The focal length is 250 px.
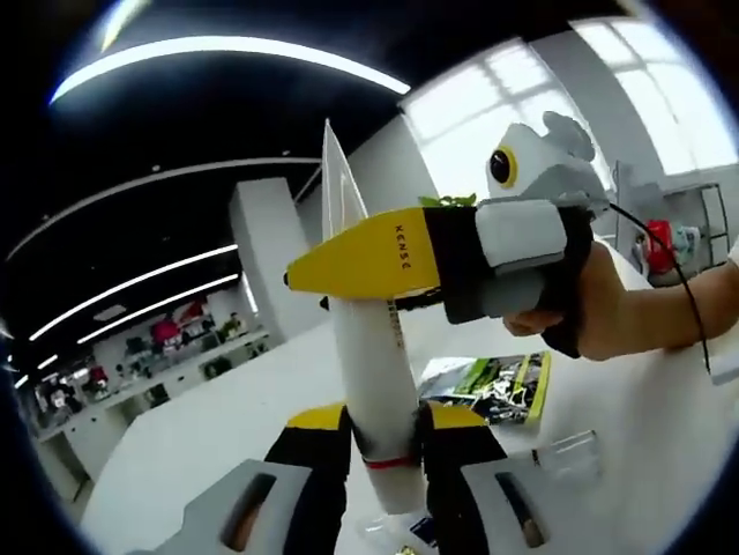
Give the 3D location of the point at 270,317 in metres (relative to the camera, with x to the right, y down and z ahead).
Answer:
(-1.245, 0.293, 2.568)

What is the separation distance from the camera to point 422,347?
41.2 centimetres

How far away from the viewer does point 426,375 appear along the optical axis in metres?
0.299

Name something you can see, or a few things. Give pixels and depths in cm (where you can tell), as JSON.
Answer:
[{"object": "table", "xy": [173, 445]}, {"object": "booklet", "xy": [491, 387], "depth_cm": 21.1}]

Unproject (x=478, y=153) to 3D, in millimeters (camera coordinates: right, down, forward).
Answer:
(928, -1308, 1918)

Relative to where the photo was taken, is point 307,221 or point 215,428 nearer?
point 215,428

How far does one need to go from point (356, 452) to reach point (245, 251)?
3023 mm

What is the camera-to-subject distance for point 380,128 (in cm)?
247.8

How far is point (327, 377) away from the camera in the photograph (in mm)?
420

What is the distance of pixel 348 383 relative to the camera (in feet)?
0.300

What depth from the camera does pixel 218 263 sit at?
4.243 meters

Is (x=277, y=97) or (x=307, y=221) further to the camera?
(x=307, y=221)

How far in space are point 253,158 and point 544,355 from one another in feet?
9.536

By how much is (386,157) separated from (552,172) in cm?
288.0

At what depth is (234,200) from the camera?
259.8 cm

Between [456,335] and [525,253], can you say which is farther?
[456,335]

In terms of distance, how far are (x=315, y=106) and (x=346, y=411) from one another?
9.114ft

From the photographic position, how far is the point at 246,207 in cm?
247.7
